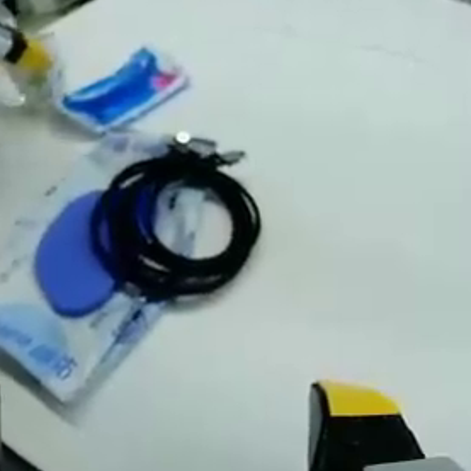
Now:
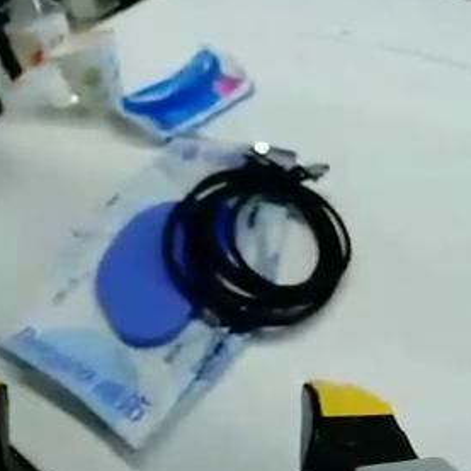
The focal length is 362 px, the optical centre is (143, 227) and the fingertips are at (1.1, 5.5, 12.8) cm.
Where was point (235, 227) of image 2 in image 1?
[155, 210]
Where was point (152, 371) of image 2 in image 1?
[79, 336]
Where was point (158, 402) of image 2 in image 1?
[84, 362]
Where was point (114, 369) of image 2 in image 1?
[48, 336]
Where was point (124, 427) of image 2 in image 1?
[55, 384]
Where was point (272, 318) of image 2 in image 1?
[186, 288]
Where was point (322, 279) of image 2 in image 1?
[234, 254]
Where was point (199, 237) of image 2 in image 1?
[122, 220]
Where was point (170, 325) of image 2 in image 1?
[96, 297]
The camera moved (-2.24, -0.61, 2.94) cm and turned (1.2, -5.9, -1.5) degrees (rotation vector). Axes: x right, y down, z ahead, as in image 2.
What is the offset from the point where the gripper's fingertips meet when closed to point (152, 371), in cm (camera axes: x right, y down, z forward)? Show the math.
In image 1: (79, 336)
Lens distortion: too large to triangulate
Depth by eye ≈ 17.1 cm
Right of the camera ≈ 0.4 cm
Down from the camera ≈ 7.2 cm
From the fingertips = (right, down, depth) - fingertips = (0.4, 7.2, 17.1) - (1.1, 5.5, 12.8) = (-0.7, 1.7, 4.3) cm
Is that point where the fingertips would close? no
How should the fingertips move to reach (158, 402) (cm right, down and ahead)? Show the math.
In image 1: (84, 362)
Lens distortion: too large to triangulate
Depth by eye ≈ 15.8 cm
Right of the camera ≈ 0.7 cm
Down from the camera ≈ 8.3 cm
From the fingertips = (right, down, depth) - fingertips = (0.7, 8.3, 15.8) - (1.1, 5.5, 12.8) = (-0.4, 2.8, 3.0) cm
Is that point where the fingertips would close? no
